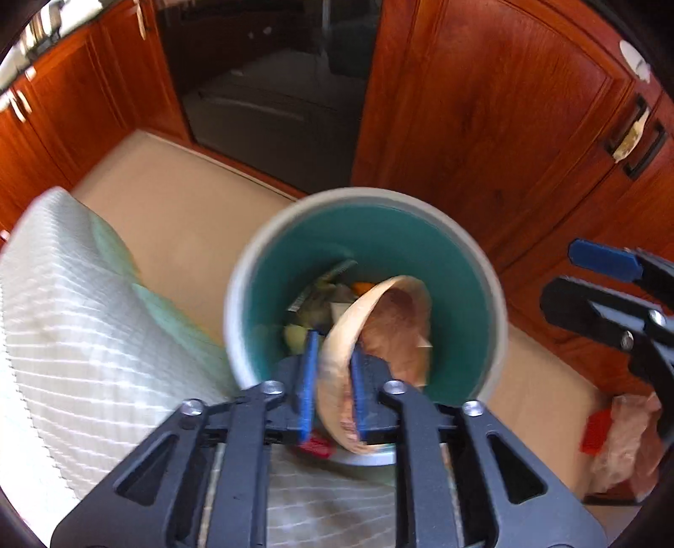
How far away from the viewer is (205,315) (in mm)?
616

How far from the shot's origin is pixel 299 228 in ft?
0.730

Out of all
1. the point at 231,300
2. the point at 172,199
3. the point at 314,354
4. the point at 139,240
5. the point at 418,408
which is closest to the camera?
the point at 418,408

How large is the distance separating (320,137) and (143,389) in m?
0.479

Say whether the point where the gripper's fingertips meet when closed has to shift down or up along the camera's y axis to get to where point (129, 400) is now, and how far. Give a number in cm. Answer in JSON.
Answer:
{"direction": "down", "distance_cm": 3.5}

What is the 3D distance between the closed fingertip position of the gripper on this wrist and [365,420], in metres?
0.065

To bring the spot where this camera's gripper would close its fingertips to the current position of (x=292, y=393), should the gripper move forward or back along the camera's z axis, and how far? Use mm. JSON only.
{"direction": "back", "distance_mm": 50}

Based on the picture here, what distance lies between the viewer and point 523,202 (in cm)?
30.8

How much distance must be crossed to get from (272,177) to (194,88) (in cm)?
34.7

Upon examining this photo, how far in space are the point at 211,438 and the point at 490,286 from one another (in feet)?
0.760

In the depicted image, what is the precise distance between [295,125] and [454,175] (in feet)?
1.036

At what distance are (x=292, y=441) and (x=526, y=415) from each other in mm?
860

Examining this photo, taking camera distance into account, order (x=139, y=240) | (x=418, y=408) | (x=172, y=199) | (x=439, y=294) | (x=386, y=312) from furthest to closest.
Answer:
1. (x=172, y=199)
2. (x=139, y=240)
3. (x=439, y=294)
4. (x=386, y=312)
5. (x=418, y=408)

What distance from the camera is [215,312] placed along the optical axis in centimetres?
62.3

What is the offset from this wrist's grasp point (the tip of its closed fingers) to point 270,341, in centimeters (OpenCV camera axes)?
(-6.1, 3.5, 12.7)

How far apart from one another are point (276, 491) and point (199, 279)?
25.54 inches

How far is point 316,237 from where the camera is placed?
248mm

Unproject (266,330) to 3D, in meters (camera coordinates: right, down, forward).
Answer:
(-0.062, 0.055, 0.244)

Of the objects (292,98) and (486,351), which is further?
(292,98)

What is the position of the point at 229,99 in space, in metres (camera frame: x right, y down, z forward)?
(-0.230, -0.404, 0.466)

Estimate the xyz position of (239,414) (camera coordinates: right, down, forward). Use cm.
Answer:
(-2.5, 3.9, 6.2)

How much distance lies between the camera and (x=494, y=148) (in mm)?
277

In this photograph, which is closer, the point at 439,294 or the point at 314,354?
the point at 314,354

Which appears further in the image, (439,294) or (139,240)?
(139,240)

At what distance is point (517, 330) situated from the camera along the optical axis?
625 mm

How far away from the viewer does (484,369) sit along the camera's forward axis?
0.188m

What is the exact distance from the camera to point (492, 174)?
311 mm
